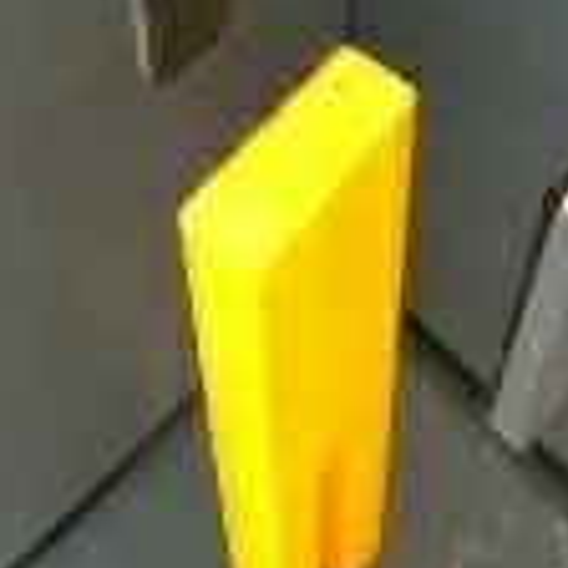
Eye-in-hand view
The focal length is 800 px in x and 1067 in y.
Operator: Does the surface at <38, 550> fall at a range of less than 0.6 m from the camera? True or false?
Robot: true
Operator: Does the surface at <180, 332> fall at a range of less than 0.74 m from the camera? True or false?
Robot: true
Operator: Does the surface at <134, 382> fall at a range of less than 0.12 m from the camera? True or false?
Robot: false
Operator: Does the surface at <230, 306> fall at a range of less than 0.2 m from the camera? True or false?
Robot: true
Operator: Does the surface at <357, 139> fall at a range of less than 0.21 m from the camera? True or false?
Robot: true
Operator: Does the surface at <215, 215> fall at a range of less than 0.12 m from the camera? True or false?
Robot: false
